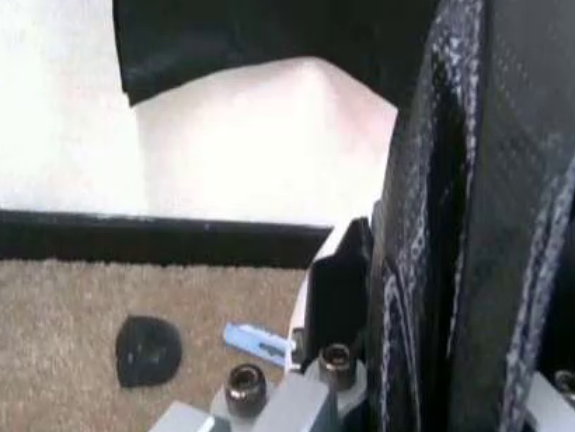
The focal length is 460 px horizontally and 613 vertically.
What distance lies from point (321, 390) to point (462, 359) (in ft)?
0.084

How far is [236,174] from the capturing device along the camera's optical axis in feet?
1.544

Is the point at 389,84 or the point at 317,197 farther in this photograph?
the point at 317,197

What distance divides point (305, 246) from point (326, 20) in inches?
8.78

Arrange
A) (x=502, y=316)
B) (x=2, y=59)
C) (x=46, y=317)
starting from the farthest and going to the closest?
(x=46, y=317) → (x=2, y=59) → (x=502, y=316)

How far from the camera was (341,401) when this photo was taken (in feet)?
0.288

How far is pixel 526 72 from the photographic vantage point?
69 millimetres

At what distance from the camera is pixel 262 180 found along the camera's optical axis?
0.479 metres

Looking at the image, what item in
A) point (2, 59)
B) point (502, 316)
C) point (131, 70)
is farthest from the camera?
point (2, 59)

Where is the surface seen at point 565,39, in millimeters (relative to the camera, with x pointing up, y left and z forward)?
(21, -44, 68)

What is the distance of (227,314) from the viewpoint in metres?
0.504

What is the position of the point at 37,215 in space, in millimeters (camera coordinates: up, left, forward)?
(0, 235, 455)

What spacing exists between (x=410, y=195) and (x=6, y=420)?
433 millimetres

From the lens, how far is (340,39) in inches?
15.32

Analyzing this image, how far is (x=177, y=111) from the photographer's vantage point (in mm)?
418

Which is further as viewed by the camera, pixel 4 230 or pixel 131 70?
pixel 4 230

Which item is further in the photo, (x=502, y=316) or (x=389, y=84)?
(x=389, y=84)

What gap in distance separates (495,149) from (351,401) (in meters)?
0.045

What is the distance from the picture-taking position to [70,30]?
14.20 inches

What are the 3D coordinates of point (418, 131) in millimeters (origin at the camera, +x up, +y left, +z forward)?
(12, -24, 82)

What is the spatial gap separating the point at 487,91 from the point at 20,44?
378 millimetres

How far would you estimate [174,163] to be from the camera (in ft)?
1.473

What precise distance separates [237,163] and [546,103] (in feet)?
1.334
